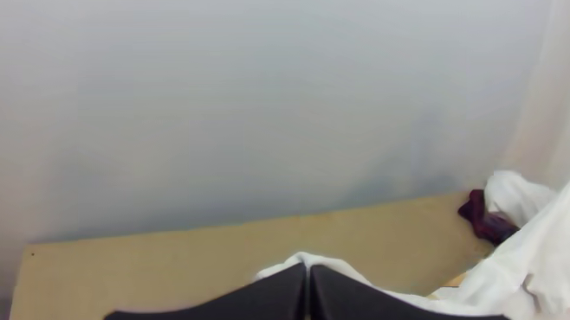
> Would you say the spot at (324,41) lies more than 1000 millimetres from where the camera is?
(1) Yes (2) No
(2)
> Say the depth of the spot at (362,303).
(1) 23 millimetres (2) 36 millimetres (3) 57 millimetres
(3)
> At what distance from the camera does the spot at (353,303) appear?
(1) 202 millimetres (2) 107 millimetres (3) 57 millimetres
(3)
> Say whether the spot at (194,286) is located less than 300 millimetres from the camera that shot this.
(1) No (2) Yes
(1)
